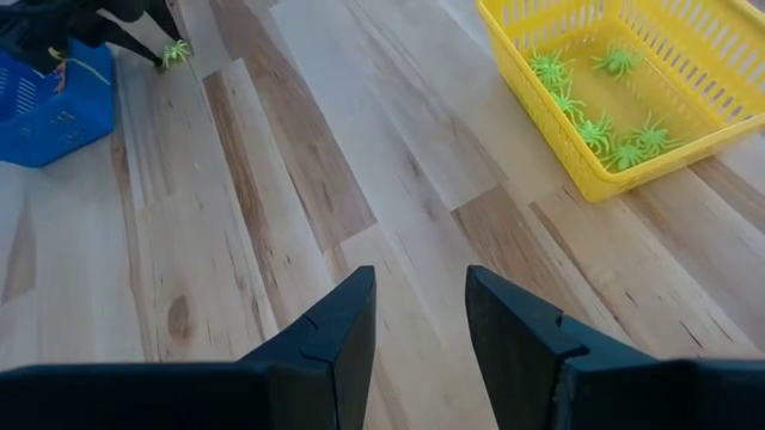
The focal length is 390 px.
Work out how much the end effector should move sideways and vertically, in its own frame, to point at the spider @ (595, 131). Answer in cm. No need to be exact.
Shift 12 cm right and 2 cm up.
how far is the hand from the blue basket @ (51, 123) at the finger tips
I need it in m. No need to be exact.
It measures 0.39 m.
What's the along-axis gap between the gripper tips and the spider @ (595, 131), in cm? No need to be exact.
Something like 15 cm.
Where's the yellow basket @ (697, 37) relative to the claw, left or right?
Right.
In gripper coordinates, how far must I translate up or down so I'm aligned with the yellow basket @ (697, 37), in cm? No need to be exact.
The gripper should go 7 cm up.
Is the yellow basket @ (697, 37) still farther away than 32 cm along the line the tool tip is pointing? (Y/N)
N
